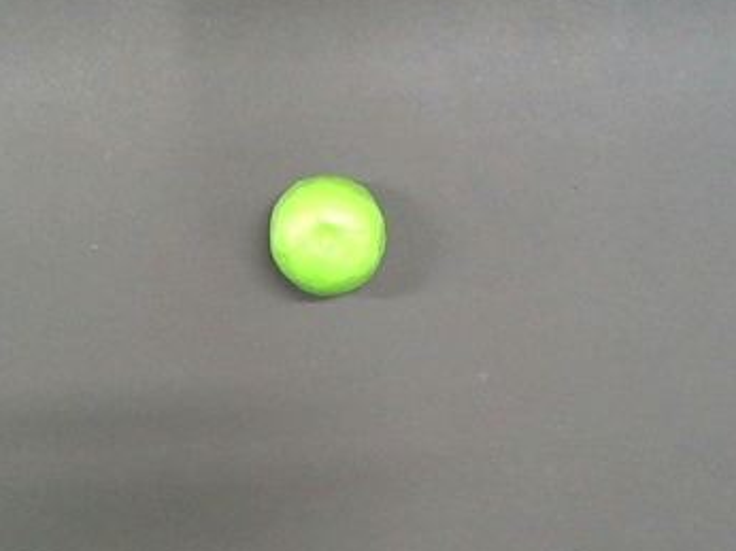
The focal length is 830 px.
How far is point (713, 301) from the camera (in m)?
0.587
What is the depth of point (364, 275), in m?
0.534
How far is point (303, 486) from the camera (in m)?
0.614
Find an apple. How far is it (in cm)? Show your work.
Location: (328, 237)
Edge pixels: (327, 175), (327, 296)
Size in pixels = 296 - 175 = 121 px
True size ~ 7.7 cm
Distance from the camera = focal length * true size / size in pixels = 830 * 7.7 / 121 = 52.8 cm
